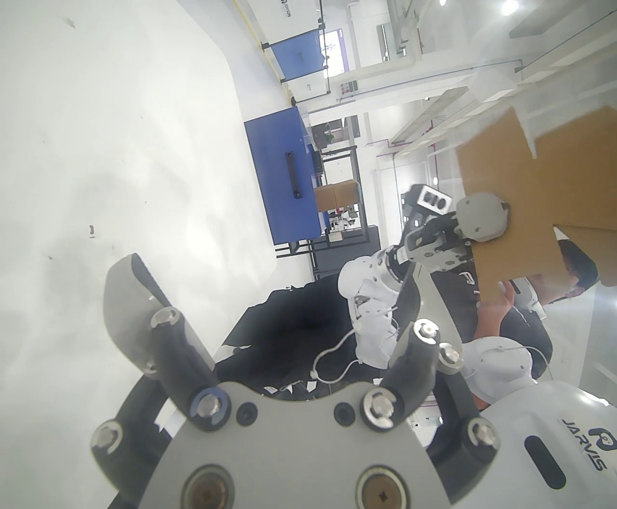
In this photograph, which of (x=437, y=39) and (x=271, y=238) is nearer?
(x=271, y=238)

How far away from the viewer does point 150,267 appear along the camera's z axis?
25.3cm

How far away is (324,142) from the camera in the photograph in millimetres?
6969

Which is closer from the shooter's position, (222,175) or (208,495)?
(208,495)

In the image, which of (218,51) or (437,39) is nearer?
(218,51)

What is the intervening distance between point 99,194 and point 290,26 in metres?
4.85

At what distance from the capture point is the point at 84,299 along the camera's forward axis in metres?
0.18

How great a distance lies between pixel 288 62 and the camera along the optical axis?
168.29 inches

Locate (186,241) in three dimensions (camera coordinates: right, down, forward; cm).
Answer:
(-15.9, -1.8, 32.3)

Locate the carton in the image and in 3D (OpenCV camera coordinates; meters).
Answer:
(544,192), at (0.234, -0.059, 0.204)

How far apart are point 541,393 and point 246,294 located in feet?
1.76

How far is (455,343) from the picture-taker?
3.37 inches

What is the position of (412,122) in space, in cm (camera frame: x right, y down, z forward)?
(334.4, -390.9, 664.8)

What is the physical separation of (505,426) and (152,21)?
2.659 ft

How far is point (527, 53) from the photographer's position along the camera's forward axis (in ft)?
12.75

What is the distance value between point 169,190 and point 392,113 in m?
8.23

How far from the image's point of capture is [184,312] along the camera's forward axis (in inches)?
11.55

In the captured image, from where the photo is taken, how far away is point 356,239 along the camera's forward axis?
2.01 m
